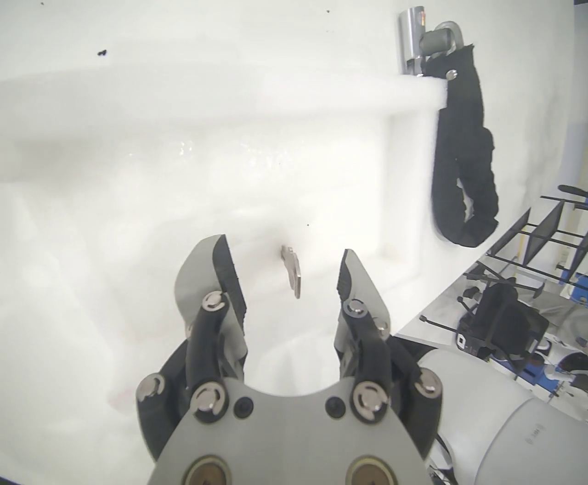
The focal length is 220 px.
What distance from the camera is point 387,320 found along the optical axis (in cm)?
8.6

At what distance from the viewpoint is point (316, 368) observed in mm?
270

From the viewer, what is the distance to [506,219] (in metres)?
0.354

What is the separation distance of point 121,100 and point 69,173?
47 millimetres

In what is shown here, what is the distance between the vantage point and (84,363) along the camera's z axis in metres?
0.131

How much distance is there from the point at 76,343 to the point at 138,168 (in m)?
0.113

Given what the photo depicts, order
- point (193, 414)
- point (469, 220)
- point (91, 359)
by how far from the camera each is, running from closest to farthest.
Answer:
point (193, 414) → point (91, 359) → point (469, 220)

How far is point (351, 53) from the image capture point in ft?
0.508

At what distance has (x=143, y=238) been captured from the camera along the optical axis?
0.126 metres

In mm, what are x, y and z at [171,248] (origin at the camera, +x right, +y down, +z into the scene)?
(-72, 0, 134)

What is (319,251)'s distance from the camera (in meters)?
0.187

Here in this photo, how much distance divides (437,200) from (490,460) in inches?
16.80

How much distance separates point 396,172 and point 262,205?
142mm

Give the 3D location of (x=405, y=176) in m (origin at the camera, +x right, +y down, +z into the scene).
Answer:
(0.114, -0.070, 0.208)

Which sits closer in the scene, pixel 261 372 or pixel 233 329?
pixel 233 329

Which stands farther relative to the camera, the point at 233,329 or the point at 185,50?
the point at 185,50

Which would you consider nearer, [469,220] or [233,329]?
[233,329]

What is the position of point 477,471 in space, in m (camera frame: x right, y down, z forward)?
(0.309, 0.362, 0.306)

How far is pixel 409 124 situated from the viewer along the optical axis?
18.6 cm

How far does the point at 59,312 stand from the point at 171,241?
0.244ft

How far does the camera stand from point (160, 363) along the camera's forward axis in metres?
0.153

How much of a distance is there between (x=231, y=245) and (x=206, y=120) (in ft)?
0.253

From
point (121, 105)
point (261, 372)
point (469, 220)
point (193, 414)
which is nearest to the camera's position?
point (193, 414)
